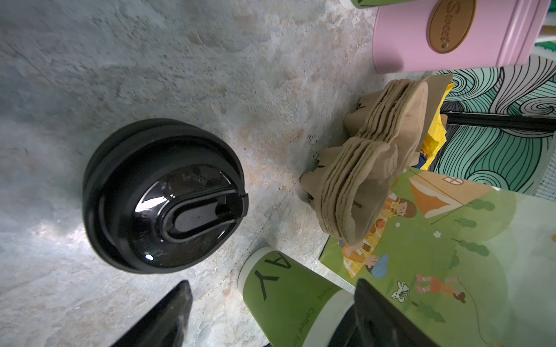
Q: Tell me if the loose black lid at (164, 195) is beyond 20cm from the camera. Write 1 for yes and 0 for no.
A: 0
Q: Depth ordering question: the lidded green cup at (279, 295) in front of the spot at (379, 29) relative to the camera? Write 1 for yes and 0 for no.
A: 1
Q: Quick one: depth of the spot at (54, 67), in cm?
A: 9.1cm.
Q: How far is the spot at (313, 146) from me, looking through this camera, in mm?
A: 249mm.
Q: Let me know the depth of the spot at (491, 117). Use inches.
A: 26.5in.
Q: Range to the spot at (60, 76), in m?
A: 0.094m.
